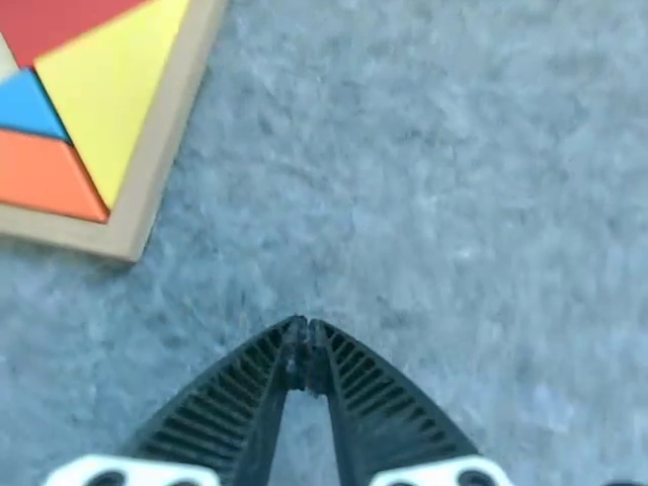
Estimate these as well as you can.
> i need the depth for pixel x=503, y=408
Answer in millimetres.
Roughly 136 mm
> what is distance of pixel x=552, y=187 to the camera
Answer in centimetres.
Roughly 15.3 cm
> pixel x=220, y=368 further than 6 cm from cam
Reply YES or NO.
YES
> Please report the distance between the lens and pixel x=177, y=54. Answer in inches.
Roughly 6.4 in
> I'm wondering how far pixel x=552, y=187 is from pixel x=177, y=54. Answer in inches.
Roughly 5.4 in
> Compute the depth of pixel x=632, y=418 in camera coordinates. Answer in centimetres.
Roughly 13.4 cm
